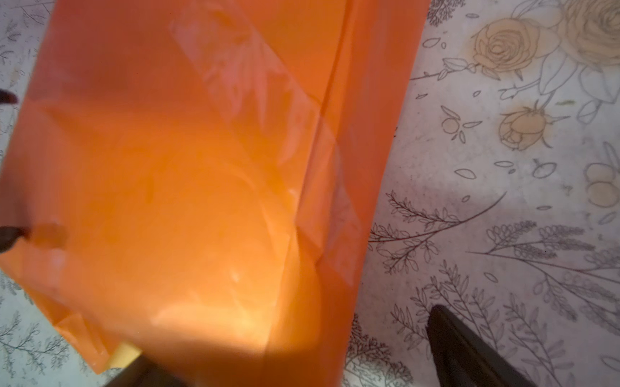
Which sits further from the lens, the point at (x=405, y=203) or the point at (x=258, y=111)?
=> The point at (x=405, y=203) sits farther back.
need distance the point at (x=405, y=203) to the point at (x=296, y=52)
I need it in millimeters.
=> approx 89 mm
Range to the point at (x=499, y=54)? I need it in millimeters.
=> 114 mm, roughly.
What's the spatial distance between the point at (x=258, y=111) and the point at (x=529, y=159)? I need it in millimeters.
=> About 122 mm.
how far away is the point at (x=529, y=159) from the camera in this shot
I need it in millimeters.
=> It's about 106 mm away.
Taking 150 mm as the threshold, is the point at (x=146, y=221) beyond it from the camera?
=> no
